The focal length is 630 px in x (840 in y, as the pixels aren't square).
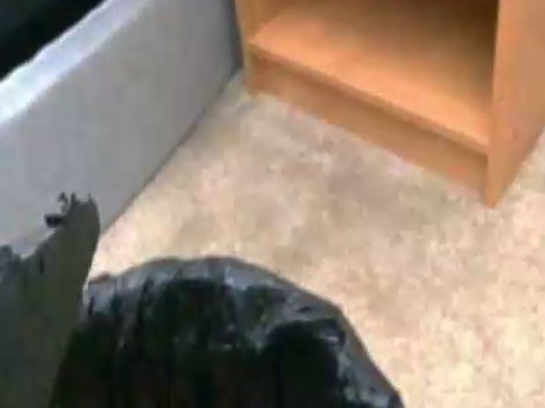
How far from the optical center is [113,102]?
77.1 centimetres

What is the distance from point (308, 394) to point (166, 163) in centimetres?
55.0

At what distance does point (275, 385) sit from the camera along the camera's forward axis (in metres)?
0.372

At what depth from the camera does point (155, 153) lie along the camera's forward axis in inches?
33.31

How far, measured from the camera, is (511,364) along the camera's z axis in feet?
2.006

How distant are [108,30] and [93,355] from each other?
433 millimetres

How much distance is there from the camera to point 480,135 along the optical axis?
0.721 m

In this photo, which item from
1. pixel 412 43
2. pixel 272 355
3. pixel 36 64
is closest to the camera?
pixel 272 355

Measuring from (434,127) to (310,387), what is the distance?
0.457 meters

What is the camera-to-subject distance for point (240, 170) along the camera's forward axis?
0.842 metres

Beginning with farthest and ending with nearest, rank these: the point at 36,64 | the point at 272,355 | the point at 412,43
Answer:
the point at 412,43
the point at 36,64
the point at 272,355

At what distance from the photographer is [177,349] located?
15.28 inches

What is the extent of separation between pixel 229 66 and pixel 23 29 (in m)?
0.316

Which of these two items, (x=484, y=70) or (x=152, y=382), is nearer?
(x=152, y=382)

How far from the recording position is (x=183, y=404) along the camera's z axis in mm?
406

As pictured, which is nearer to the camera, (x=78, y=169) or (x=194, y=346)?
(x=194, y=346)

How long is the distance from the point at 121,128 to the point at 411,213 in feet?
1.188

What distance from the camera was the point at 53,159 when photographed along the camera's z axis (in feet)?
2.364

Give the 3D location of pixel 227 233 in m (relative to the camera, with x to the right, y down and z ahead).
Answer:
(-0.054, 0.028, 0.777)

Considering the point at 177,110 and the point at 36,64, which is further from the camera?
the point at 177,110

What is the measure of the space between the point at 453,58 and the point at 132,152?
1.384 ft

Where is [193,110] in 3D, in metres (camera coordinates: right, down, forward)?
(-0.109, -0.097, 0.892)

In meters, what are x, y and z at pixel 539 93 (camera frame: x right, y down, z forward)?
(0.332, -0.103, 0.770)
